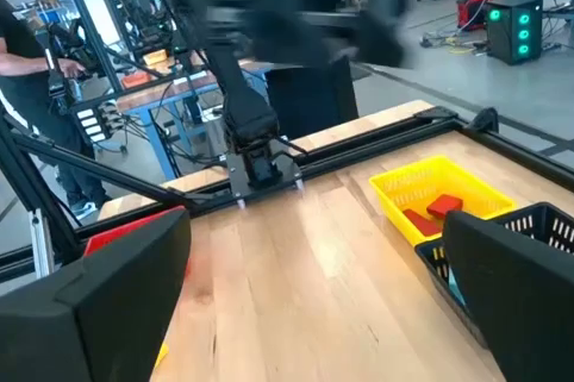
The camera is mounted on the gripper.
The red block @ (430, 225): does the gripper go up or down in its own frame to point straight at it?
Down.
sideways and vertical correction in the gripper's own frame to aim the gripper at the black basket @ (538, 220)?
Right by 264 mm, down by 144 mm.
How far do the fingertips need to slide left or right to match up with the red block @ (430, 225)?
Right by 176 mm.
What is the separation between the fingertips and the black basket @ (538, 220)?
400 mm.
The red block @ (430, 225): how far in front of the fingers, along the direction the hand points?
328 mm.
